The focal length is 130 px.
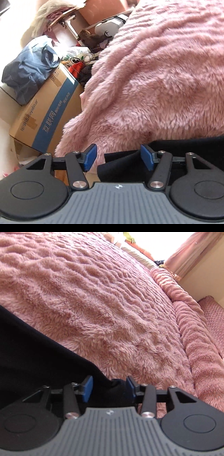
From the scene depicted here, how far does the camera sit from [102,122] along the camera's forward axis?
23.2 centimetres

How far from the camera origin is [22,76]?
68.4 centimetres

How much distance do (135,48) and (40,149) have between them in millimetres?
884

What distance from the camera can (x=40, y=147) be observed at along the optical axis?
2.664ft

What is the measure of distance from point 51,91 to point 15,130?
390mm

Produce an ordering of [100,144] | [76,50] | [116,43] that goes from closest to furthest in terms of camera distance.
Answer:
[100,144]
[116,43]
[76,50]

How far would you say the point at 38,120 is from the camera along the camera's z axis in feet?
2.65

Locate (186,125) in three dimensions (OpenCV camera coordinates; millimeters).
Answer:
(101, 18, 156)

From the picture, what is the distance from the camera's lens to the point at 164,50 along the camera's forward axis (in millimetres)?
219

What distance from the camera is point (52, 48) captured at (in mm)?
837

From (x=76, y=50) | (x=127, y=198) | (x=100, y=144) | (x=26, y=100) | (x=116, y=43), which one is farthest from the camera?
(x=76, y=50)

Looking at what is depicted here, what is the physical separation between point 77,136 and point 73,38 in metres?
1.33

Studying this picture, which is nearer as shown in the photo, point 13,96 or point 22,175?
point 22,175

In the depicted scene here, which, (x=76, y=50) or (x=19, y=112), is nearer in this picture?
(x=19, y=112)

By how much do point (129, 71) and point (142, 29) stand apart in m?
0.19

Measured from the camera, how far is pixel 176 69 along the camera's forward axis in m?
0.19

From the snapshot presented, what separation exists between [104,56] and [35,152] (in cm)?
93.6

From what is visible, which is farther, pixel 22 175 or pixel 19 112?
pixel 19 112

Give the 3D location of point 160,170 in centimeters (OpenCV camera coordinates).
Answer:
(2.9, 3.6, 7.1)

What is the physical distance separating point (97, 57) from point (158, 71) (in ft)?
3.44

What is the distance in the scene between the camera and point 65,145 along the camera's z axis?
265 mm

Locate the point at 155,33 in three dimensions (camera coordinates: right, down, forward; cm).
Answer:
(10.7, -20.1, 27.6)

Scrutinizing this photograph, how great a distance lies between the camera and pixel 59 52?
91.2 cm
